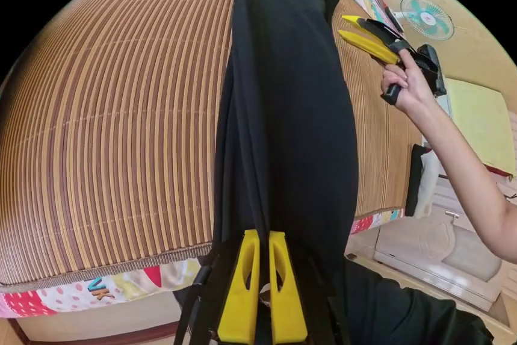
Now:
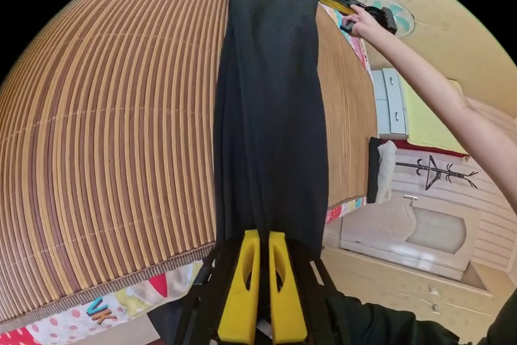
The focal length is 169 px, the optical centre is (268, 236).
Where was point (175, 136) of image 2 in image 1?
[175, 136]
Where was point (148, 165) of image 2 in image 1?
[148, 164]
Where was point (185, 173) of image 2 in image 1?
[184, 173]
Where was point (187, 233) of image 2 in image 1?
[183, 231]
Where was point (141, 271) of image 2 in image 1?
[136, 261]
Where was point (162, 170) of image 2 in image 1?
[161, 169]
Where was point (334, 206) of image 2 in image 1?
[364, 215]
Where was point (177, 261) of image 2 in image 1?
[170, 256]
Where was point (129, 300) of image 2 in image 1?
[125, 284]
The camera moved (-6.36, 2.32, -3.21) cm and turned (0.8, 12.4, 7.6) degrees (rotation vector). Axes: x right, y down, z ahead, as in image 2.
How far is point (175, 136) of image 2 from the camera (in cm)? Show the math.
Match in image 1: (175, 136)
Lens distortion: too large to triangulate
Estimated depth ≈ 21.0 cm
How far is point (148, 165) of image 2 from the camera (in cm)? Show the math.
Match in image 1: (148, 164)
Lens distortion: too large to triangulate
Estimated depth ≈ 19.3 cm
